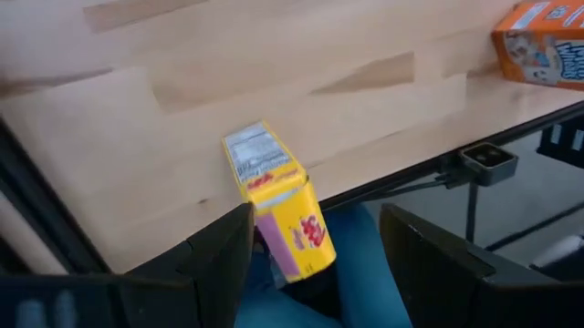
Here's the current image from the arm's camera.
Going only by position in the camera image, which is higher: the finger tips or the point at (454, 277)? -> the finger tips
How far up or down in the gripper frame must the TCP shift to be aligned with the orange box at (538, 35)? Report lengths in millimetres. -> up 77 millimetres
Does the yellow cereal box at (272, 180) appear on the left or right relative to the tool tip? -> left
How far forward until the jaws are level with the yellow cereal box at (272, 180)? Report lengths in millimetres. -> 64 millimetres
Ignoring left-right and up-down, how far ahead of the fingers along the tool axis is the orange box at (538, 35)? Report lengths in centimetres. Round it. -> 20 centimetres
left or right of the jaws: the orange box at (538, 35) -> right
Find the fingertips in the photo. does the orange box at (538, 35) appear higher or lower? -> higher
